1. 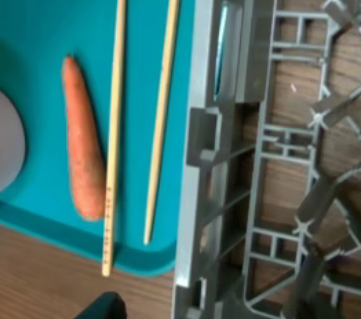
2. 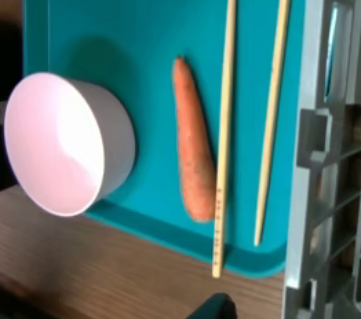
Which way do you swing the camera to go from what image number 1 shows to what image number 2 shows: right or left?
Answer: left
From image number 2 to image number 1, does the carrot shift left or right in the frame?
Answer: left
